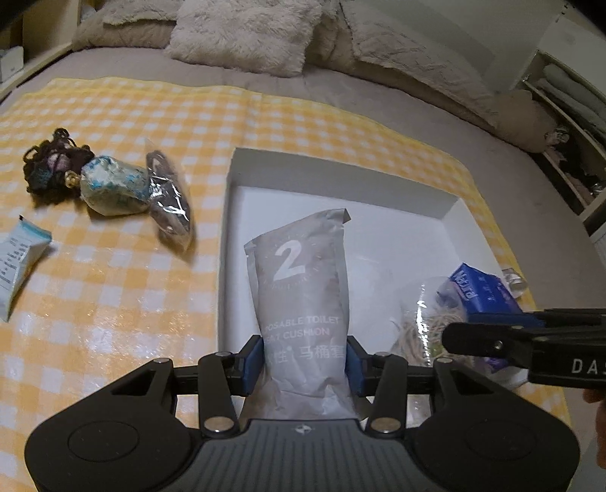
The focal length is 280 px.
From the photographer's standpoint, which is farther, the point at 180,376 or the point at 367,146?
the point at 367,146

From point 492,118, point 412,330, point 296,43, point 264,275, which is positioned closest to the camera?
point 264,275

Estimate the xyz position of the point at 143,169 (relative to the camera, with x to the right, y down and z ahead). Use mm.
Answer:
(-171, -116, 255)

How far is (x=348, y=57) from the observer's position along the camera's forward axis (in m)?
0.652

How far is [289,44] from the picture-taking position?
0.491 metres

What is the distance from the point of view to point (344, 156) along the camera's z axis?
40.1 cm

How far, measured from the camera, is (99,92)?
326 millimetres

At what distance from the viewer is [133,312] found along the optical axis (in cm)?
19.3

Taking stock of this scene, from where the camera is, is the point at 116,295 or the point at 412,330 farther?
the point at 412,330

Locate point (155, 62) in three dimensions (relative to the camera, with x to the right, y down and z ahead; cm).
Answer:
(-34.3, -50.4, 45.2)

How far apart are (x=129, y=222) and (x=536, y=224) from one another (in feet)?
2.869

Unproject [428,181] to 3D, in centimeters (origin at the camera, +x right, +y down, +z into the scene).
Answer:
(22.7, -17.3, 45.3)

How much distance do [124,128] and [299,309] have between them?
1.241 ft

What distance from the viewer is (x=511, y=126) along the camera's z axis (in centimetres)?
86.1

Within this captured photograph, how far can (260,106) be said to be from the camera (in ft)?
1.393

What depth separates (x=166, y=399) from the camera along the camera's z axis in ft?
0.241

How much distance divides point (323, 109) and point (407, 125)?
0.831ft

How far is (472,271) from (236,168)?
10.47 inches

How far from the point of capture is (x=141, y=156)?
29.1 cm

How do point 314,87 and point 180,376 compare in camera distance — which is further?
point 314,87

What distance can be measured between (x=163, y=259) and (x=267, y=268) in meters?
0.120

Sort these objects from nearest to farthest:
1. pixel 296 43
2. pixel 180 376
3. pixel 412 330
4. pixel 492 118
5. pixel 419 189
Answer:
pixel 180 376 → pixel 412 330 → pixel 419 189 → pixel 296 43 → pixel 492 118

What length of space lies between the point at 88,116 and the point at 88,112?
14mm
